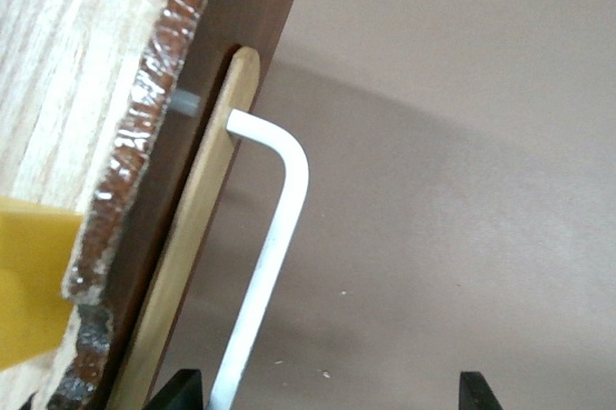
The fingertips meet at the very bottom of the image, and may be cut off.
Which way, and how far, should the hand shift sideways to be centered on the yellow block in meters? Tell me briefly.

Looks like 0.081 m to the left.

Up or down, in the image from the gripper's camera, to point the fingers at the yellow block? Tell me briefly.

The answer is up.

